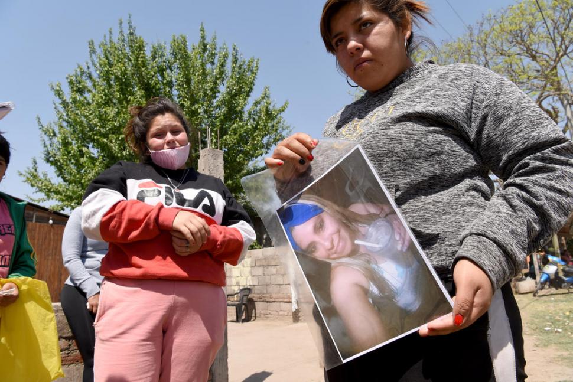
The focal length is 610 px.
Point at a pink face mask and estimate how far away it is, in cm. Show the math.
Pixel: (171, 157)
Edge pixels: (151, 159), (188, 155)
Size in pixels = sqrt((188 - 151)**2 + (159 - 155)**2) = 37 px
True size ~ 12.5 cm
Distance = focal length * true size / size in pixels = 610 * 12.5 / 37 = 206.1 cm
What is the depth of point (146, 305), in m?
1.684
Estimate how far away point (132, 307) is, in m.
1.683
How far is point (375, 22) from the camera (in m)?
1.321
